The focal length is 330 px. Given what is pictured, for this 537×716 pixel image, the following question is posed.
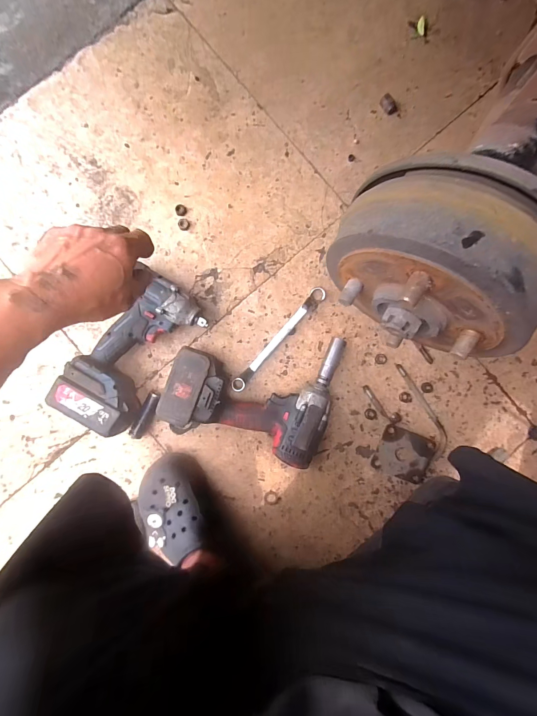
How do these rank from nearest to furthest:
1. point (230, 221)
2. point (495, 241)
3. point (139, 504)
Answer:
point (495, 241)
point (139, 504)
point (230, 221)

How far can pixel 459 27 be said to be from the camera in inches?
22.15

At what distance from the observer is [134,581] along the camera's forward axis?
0.737 ft

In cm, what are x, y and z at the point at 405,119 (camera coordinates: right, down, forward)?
(23.4, -40.7, 56.2)

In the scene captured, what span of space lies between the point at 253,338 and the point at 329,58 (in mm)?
495

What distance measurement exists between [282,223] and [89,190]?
32.3 centimetres

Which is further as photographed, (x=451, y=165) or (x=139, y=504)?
(x=139, y=504)

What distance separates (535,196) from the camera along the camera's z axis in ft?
0.625

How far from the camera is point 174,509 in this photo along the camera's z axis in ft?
1.570

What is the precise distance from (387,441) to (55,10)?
0.911 meters

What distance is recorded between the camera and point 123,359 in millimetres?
539

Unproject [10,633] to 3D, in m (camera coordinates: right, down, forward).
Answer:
(-0.123, 0.131, 0.157)

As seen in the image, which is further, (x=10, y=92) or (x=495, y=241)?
(x=10, y=92)

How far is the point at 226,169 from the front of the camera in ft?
1.815

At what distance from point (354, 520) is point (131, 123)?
2.477 ft

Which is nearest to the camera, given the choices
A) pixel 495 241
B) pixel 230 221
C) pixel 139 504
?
pixel 495 241

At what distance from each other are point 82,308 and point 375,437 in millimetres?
469

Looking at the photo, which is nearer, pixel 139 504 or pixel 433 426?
pixel 139 504

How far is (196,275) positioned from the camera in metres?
0.547

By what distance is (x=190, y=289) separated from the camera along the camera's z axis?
54.6 centimetres

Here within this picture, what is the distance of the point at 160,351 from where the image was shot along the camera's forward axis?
1.783 ft

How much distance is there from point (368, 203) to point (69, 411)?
0.455 m

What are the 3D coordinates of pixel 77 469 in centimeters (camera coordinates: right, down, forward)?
(-31.0, 18.0, 53.3)
